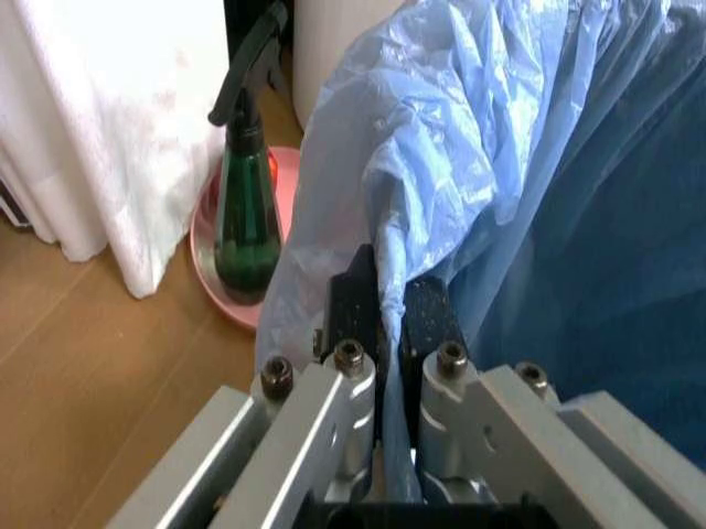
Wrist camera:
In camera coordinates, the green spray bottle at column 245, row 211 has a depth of 0.349 metres.
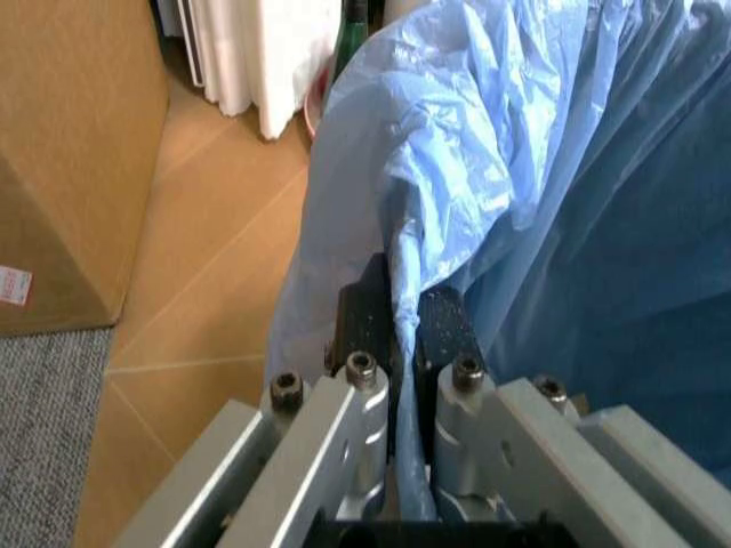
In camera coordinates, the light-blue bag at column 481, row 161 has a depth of 0.117 metres.
